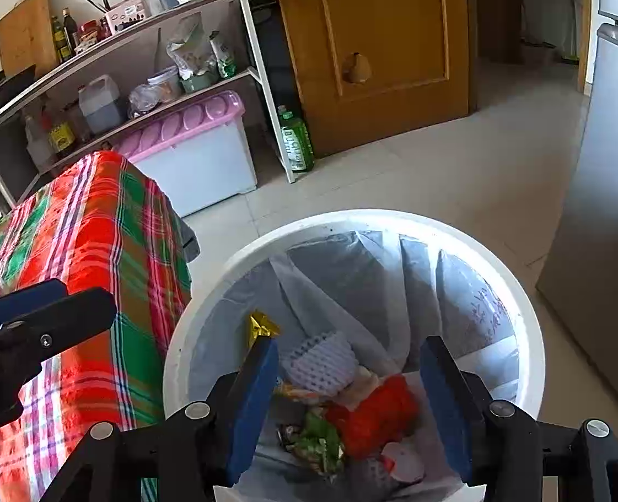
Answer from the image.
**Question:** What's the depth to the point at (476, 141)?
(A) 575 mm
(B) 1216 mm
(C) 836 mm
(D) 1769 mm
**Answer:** B

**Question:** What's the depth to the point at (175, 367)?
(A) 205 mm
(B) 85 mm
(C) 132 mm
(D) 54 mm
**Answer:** A

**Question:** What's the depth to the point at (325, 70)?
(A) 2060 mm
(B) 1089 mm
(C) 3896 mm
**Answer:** B

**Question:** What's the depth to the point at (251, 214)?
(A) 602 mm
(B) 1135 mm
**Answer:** B

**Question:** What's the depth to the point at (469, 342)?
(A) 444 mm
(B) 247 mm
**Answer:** B

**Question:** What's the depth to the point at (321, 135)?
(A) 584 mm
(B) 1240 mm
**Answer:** B

